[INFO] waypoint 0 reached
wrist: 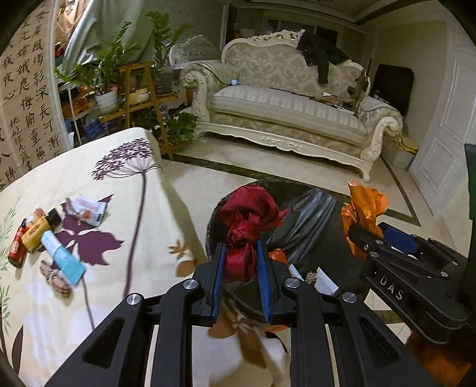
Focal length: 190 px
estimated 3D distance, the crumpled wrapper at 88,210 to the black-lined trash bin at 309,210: 0.35 m
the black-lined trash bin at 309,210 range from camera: 0.34 m
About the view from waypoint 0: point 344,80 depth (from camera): 1.42 m
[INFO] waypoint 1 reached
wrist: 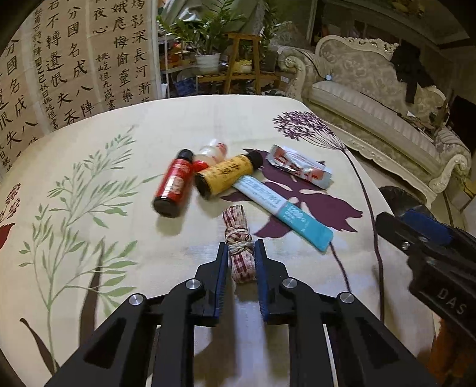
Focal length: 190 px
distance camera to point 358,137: 1.21 m
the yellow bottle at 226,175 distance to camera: 0.15 m
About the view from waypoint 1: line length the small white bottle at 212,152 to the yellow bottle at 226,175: 0.03 m
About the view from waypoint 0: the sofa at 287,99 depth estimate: 1.25 m
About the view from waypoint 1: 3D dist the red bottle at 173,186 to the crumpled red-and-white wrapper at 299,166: 0.12 m
